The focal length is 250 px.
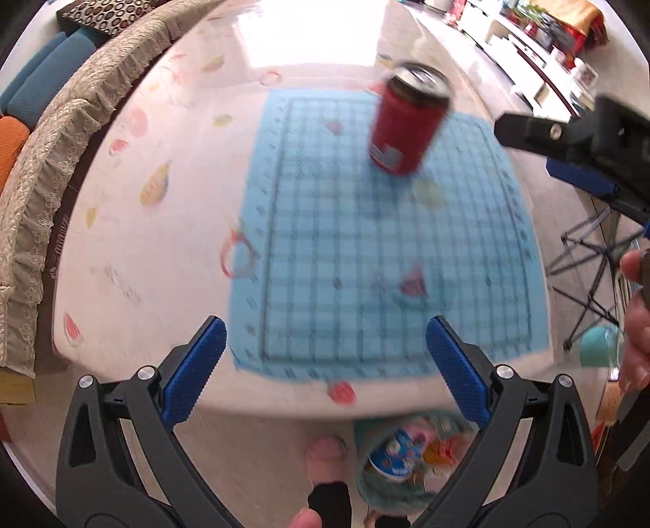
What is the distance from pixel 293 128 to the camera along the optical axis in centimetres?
27.6

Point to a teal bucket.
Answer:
[598, 344]

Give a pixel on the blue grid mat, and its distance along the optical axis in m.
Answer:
(345, 244), 0.232 m

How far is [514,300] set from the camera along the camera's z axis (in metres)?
0.22

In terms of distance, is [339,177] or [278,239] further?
[339,177]

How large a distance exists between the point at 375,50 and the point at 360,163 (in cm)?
31.2

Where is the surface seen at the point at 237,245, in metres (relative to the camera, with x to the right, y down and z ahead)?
(-0.084, -0.009, 0.228)

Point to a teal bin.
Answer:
[373, 491]

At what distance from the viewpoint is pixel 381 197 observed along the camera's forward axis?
249 millimetres

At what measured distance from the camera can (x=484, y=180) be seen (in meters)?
0.27

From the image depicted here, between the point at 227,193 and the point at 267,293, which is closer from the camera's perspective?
the point at 267,293

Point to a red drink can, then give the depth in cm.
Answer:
[408, 124], 18.2 cm

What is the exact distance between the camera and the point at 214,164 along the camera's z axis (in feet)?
0.84

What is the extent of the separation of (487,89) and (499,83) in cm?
31.6

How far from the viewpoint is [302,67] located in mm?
325

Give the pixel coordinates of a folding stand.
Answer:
[599, 273]

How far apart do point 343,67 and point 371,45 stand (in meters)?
0.13

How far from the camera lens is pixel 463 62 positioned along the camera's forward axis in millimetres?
1179

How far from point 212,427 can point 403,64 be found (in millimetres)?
850

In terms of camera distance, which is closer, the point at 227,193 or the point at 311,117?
the point at 227,193

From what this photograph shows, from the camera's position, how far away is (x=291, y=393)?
18.9 centimetres

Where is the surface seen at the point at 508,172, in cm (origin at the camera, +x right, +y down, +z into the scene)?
(26.2, -11.8, 27.5)
